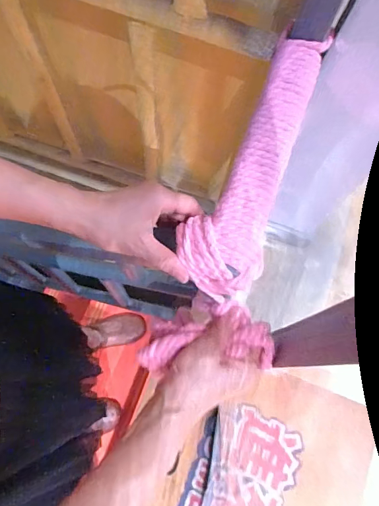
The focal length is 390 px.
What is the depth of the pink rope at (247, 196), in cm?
40.6
